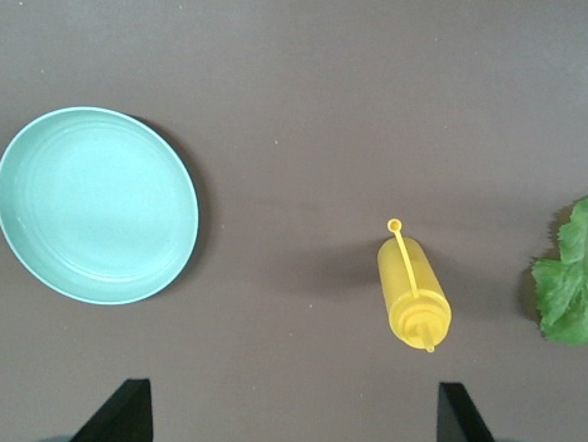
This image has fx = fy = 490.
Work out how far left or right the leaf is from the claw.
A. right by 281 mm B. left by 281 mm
A

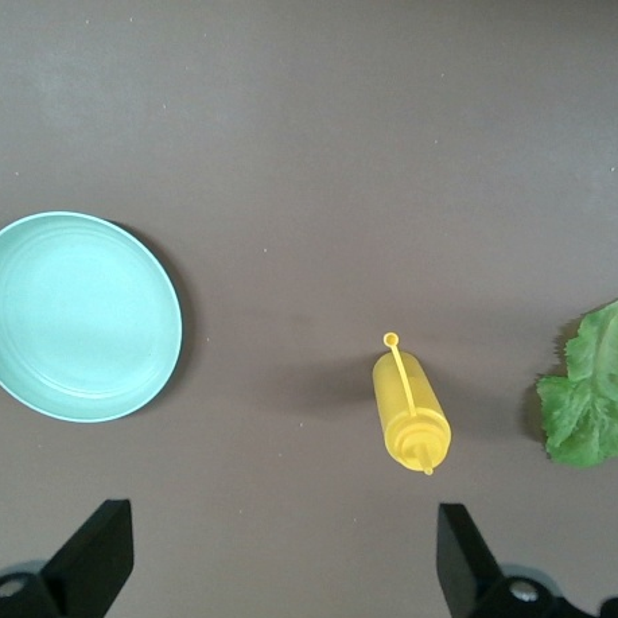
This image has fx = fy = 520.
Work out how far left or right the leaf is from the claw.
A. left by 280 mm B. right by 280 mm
B

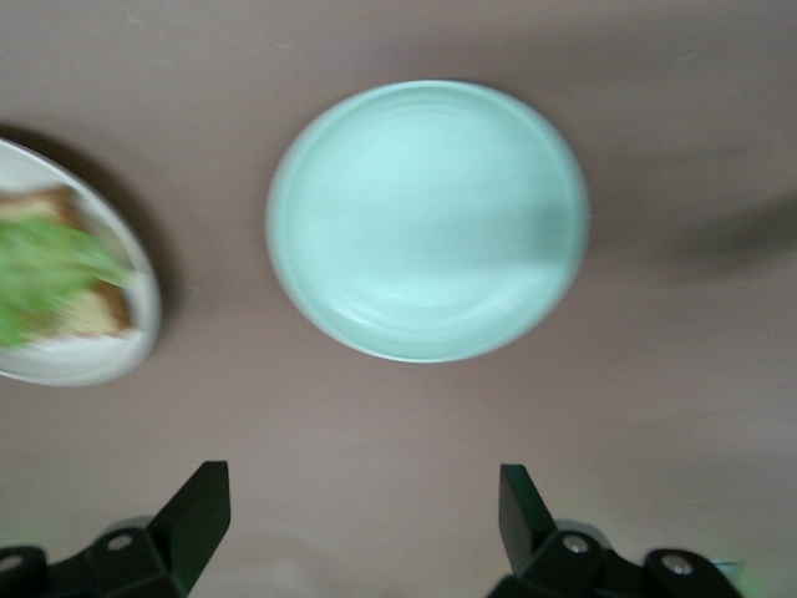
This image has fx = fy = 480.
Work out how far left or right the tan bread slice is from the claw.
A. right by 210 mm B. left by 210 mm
B

